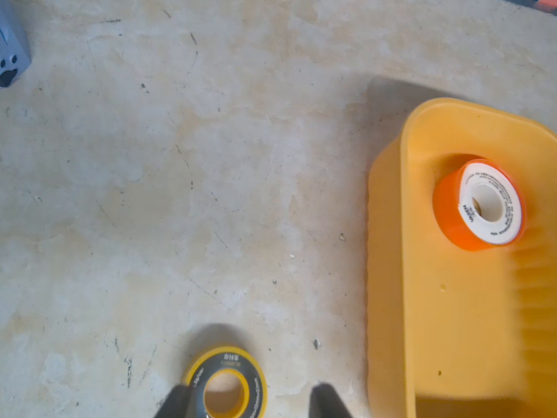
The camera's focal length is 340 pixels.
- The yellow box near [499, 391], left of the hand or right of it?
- right
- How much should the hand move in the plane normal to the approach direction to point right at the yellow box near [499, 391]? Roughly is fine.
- 19 cm right, 15 cm down
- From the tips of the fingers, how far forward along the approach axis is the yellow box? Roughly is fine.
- 12 cm
